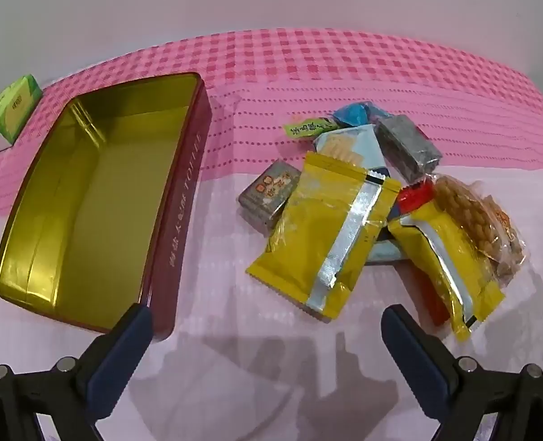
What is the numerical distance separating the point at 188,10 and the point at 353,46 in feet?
0.834

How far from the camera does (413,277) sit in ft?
0.613

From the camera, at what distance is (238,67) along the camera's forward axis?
30.8 centimetres

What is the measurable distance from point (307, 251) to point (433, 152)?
14.8 centimetres

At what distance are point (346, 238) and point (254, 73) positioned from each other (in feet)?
0.788

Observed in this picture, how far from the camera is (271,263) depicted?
0.610 ft

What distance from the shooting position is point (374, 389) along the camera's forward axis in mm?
153

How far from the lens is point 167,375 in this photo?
16.3 cm

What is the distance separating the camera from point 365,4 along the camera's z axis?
1.014 ft

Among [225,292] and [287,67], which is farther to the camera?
[287,67]

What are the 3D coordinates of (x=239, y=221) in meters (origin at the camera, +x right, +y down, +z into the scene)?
(-0.025, 0.001, 0.213)

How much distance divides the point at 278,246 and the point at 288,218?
20mm

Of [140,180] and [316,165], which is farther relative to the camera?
[140,180]

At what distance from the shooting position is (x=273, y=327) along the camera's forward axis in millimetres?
177

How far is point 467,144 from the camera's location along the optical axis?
0.245 m

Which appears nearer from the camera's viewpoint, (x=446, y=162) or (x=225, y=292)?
(x=225, y=292)

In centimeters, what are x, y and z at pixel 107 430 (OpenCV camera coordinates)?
(-12.8, 16.6, 14.0)

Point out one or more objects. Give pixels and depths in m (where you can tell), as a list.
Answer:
- small grey packet (267, 196): 0.196 m
- grey bar (407, 147): 0.211 m
- green box (11, 111)
- open red toffee tin (101, 200): 0.230 m
